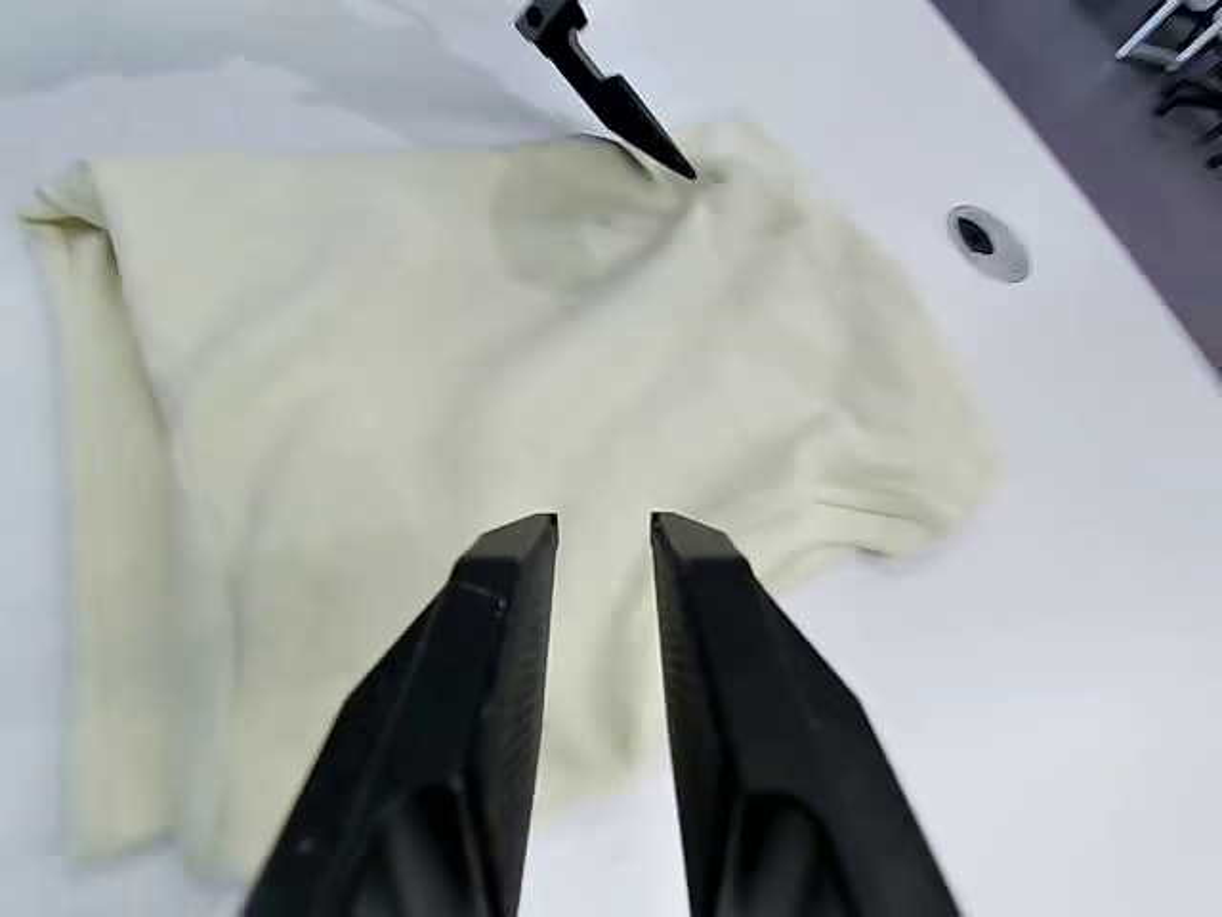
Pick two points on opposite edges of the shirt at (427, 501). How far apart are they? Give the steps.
Real size ~ 35.8 cm
Edges: (69, 528), (991, 459)
Size in the image = sqrt((991 - 69)**2 + (528 - 459)**2) = 925 px
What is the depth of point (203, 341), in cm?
19.6
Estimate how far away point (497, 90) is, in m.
0.30
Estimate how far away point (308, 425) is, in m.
0.20
